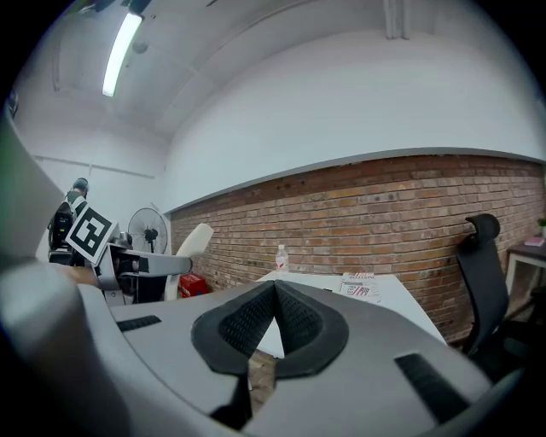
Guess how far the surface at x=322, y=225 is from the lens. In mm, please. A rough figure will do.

around 790 mm

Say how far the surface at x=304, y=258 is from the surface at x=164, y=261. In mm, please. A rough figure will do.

around 810 mm

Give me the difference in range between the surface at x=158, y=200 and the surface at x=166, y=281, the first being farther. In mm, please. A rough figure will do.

around 1866 mm

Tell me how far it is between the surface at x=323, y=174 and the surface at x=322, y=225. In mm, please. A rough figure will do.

around 338 mm

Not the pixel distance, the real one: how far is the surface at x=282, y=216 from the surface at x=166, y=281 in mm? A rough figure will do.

around 826 mm

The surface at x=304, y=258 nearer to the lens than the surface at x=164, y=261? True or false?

false

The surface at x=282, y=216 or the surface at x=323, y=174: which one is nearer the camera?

the surface at x=323, y=174

